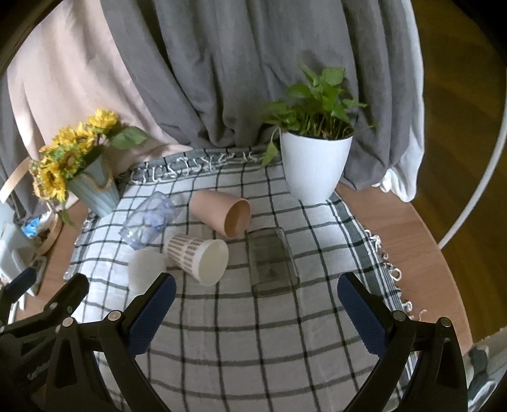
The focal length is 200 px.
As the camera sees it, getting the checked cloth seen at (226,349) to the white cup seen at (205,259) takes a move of 2.9 cm left, 12.3 cm up and 3.9 cm forward.
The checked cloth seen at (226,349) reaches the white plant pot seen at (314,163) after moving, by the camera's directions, 14.0 cm right, 27.2 cm up and 9.2 cm forward.
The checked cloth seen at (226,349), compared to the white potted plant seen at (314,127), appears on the left side in the image.
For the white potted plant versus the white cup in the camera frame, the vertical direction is up.
